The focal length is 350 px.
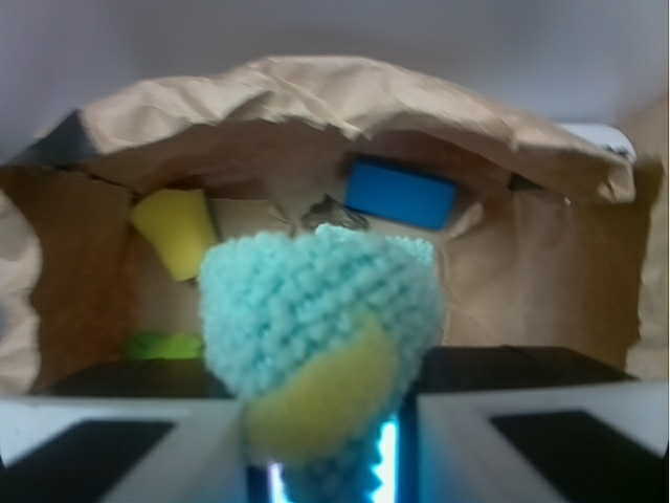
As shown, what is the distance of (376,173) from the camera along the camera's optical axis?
8.01 inches

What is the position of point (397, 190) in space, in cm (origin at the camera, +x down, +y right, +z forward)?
(-3.9, 4.7, 20.5)

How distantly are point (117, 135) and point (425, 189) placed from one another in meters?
0.16

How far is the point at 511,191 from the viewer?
21.6 centimetres

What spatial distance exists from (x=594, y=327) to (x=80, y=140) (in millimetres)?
266

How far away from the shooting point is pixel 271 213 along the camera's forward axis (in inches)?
8.82

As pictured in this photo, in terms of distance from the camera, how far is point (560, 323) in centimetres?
19.5

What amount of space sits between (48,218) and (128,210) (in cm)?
5.9

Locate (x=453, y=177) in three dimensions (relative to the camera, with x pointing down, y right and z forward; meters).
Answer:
(-0.050, 0.086, 0.218)

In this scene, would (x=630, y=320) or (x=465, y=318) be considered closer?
(x=630, y=320)

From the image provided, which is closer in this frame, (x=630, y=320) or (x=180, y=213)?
(x=630, y=320)

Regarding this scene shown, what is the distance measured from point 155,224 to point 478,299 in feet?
0.66

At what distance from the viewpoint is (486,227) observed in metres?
0.21

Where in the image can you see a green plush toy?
(162, 344)

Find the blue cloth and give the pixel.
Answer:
(313, 303)

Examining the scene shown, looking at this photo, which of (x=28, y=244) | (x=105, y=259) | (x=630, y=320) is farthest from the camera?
(x=105, y=259)

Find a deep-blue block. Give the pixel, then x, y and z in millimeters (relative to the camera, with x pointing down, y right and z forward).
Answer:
[400,193], at (-37, 49, 205)

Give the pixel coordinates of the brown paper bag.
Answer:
(313, 94)

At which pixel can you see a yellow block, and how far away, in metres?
[173,231], 0.199 metres

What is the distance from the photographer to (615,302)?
154 mm

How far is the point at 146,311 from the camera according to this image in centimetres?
22.4

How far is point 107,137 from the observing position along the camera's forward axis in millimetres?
147
